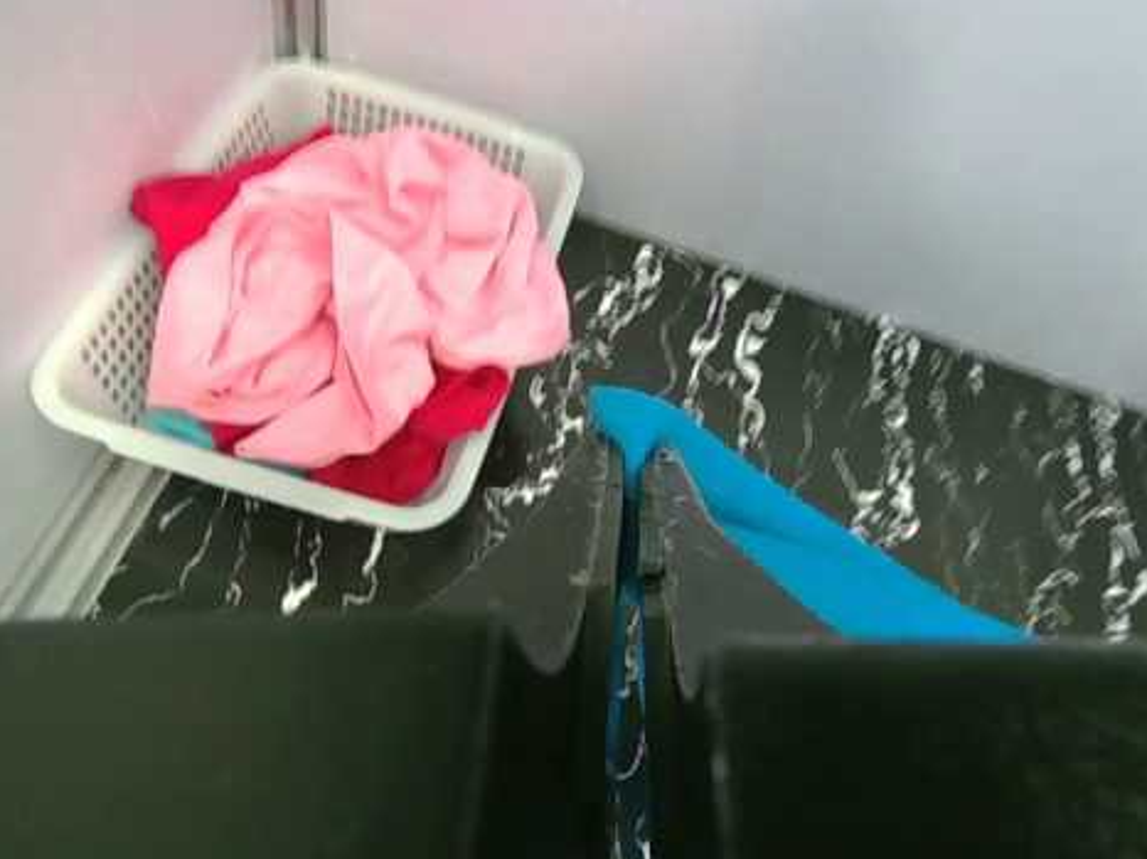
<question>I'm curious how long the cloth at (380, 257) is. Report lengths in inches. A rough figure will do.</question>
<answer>Around 11 in long.</answer>
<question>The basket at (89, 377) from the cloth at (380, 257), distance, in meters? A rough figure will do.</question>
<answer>0.19 m</answer>
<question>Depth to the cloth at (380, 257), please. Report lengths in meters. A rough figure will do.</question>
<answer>It's roughly 0.60 m from the lens.</answer>
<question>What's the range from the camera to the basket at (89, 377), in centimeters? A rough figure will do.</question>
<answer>The camera is 58 cm from the basket at (89, 377).</answer>
